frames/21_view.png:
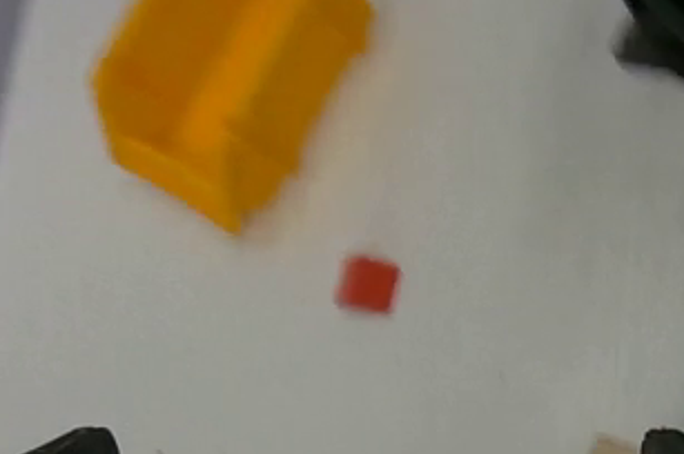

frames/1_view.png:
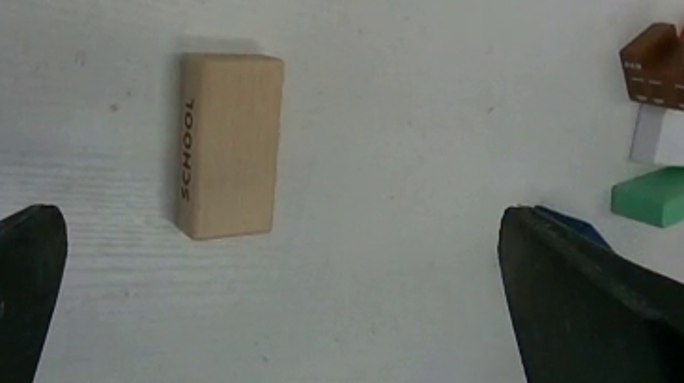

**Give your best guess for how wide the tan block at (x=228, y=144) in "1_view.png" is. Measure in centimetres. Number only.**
3.2

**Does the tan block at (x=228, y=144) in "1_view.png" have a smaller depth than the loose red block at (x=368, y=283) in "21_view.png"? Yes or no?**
yes

